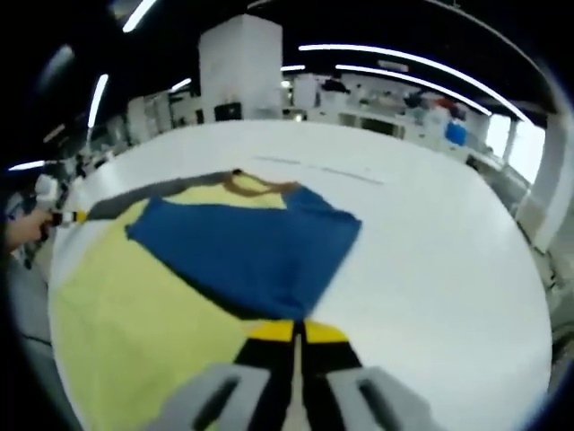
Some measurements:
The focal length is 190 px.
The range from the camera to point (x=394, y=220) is 227 mm.
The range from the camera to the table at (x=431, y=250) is 183 mm.
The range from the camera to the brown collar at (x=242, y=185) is 284 mm.
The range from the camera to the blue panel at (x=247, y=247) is 179 mm.
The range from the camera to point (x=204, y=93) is 2103 mm.
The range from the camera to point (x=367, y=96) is 4289 mm.
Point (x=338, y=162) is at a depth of 378 mm.
